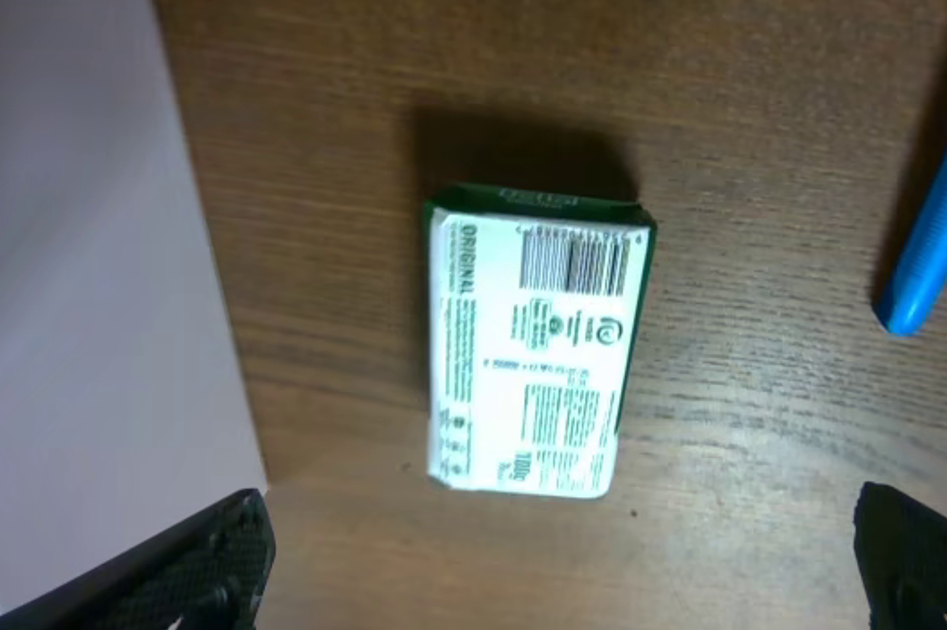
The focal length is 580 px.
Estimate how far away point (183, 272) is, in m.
0.165
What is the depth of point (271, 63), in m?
0.150
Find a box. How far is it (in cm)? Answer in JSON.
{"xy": [539, 255], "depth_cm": 13.8}
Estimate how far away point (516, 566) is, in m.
0.227
